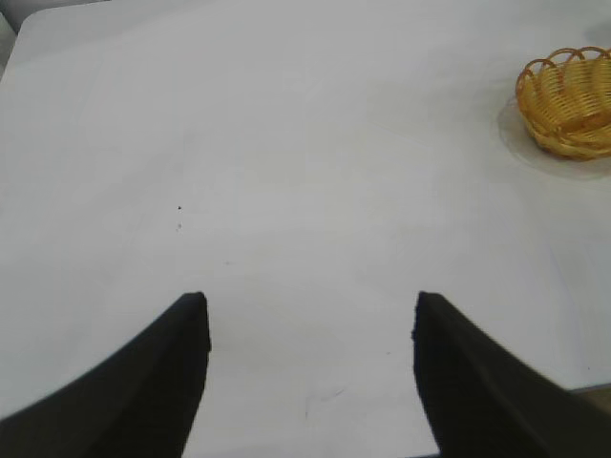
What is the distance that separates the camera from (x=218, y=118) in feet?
1.635

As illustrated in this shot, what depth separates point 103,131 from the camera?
495mm

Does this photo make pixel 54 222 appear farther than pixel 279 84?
No

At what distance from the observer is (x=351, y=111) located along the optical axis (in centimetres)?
49.8

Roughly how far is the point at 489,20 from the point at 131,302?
1.621ft

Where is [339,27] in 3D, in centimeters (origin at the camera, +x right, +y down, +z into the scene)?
(3.2, -22.2, 58.1)

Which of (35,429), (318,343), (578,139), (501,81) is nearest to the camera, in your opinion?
(35,429)

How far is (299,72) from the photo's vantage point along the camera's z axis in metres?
0.536

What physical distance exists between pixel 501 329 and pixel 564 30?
38.6cm

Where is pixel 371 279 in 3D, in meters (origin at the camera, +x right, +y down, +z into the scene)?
(0.047, 0.049, 0.387)

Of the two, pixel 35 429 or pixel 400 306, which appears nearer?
pixel 35 429

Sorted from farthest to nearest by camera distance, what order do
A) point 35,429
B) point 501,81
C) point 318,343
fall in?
point 501,81 → point 318,343 → point 35,429

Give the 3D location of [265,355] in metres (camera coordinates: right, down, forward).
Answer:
(-0.033, 0.100, 0.355)

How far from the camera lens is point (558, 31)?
0.560 m

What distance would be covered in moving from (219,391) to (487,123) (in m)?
0.345

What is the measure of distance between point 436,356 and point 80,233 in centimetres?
38.9

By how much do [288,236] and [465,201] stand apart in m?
0.155

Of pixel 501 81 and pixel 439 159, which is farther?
pixel 501 81

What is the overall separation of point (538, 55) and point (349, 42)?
205 mm

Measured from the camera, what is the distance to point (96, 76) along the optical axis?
54.5 cm

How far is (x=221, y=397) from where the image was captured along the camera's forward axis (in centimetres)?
33.9

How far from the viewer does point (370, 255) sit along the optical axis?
399 mm

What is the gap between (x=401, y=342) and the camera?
357 mm
